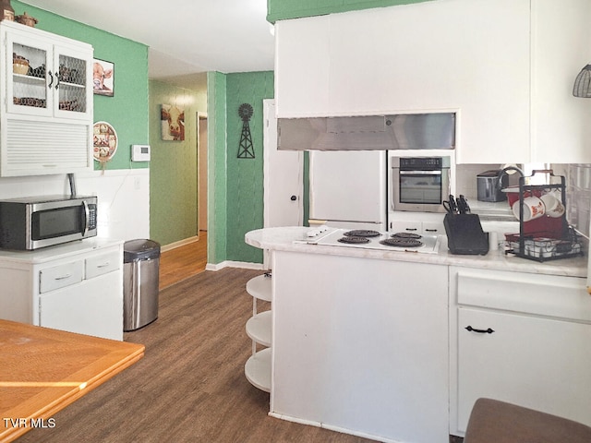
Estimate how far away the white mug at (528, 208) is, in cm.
224.8
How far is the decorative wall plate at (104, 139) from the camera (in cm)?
416.8
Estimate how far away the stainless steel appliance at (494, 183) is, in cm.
326.4
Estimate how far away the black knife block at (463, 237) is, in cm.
227.0
